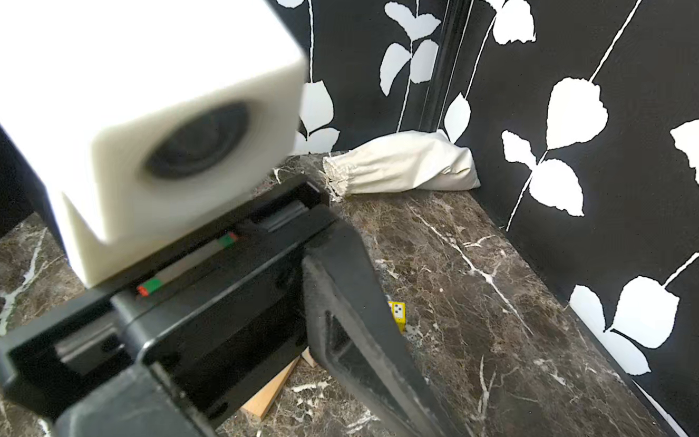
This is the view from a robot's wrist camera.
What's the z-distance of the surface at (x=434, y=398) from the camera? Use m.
The camera is 0.10 m from the surface at (x=434, y=398).

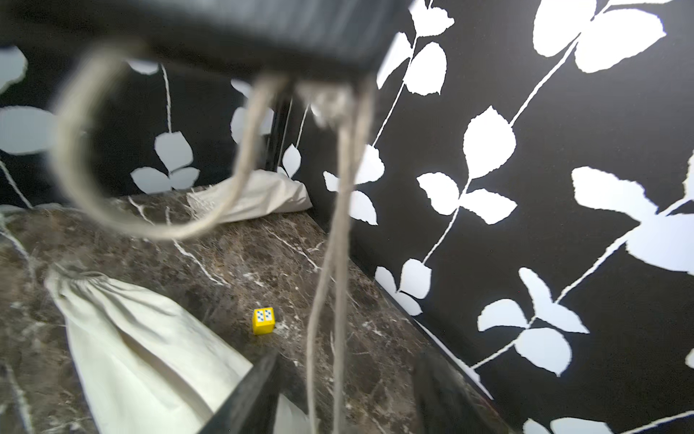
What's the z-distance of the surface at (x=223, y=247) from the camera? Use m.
The camera is 0.50 m from the surface at (x=223, y=247).

